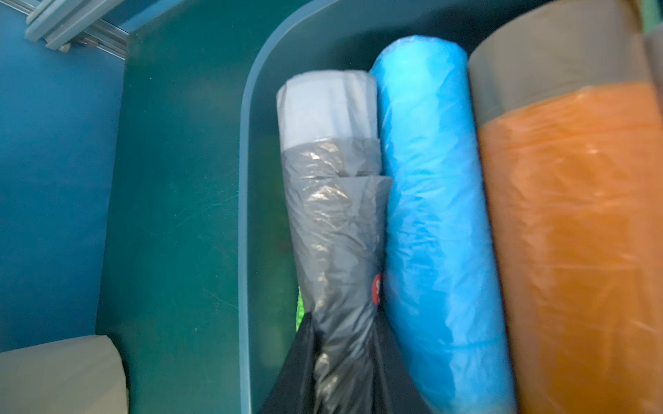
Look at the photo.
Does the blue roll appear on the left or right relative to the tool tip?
right
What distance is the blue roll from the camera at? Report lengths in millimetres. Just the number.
70
